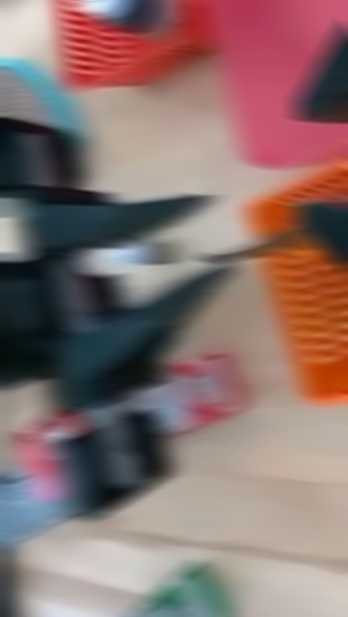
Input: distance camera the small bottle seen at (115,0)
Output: 305 millimetres, roughly.
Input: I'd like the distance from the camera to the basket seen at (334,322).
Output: Estimated at 318 millimetres.
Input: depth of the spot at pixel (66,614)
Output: I'd say 540 millimetres.
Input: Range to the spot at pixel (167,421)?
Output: The spot at pixel (167,421) sits about 333 millimetres away.
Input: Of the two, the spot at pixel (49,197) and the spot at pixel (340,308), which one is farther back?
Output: My answer is the spot at pixel (340,308).
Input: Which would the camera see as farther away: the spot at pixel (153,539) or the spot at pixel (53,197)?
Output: The spot at pixel (153,539) is the more distant one.
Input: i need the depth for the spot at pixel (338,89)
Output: Estimated at 80 millimetres.
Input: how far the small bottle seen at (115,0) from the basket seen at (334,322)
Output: Roughly 224 millimetres.
